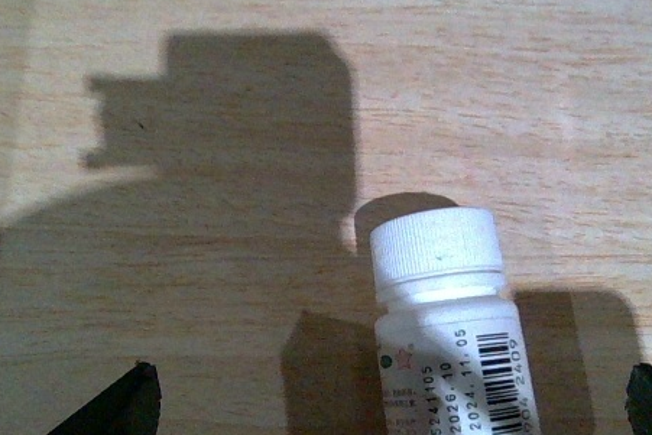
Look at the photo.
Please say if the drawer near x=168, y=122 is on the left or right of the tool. left
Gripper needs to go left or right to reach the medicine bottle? right
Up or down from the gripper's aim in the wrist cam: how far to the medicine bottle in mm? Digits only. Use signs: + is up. -5
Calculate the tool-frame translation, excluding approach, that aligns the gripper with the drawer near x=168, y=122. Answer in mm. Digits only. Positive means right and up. [-51, 27]
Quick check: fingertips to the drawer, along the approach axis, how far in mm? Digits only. 64
